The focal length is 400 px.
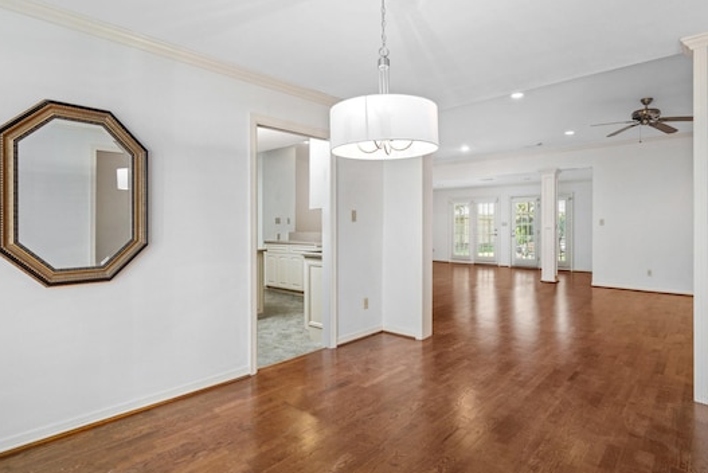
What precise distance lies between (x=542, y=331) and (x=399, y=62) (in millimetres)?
3275

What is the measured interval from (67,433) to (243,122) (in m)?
2.34

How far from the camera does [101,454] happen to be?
7.23 feet

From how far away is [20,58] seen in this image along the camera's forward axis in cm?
224

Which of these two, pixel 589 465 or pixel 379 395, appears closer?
pixel 589 465

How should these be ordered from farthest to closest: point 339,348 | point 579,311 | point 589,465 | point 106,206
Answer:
point 579,311, point 339,348, point 106,206, point 589,465

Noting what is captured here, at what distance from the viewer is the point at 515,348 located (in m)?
3.84

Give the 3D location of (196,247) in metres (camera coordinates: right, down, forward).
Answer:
(-1.15, 0.08, 2.98)

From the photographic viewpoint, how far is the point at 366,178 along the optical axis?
170 inches

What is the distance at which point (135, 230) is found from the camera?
2663 mm

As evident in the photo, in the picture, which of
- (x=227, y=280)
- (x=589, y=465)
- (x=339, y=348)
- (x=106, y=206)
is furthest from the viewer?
(x=339, y=348)

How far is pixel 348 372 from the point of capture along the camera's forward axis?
335cm

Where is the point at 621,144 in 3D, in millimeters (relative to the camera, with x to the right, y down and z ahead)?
(4628, -1591, 6755)

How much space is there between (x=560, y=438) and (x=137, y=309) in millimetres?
2713

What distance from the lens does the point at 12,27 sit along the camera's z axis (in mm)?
2221

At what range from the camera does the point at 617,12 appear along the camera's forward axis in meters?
2.32

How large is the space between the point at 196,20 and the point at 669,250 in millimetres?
7457

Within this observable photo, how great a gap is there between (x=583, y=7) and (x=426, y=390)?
2.68m

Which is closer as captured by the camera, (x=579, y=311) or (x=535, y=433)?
(x=535, y=433)

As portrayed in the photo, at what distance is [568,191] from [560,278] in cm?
262

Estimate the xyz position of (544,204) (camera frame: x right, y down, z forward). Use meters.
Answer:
(3.93, -0.65, 8.11)

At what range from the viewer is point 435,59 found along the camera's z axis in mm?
3022

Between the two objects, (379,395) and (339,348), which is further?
(339,348)
